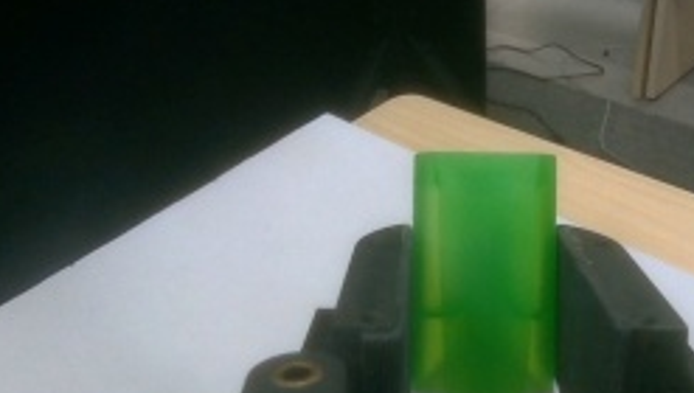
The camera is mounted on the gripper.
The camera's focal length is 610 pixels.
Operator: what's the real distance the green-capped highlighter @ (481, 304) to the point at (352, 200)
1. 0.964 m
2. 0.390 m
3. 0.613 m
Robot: 2
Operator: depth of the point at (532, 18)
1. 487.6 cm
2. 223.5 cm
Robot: 2
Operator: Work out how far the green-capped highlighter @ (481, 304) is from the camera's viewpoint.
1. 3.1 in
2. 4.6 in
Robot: 1
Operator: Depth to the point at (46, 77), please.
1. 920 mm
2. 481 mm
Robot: 1
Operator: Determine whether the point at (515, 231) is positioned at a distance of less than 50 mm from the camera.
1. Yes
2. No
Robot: 2
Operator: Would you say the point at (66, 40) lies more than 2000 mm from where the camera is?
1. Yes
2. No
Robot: 2
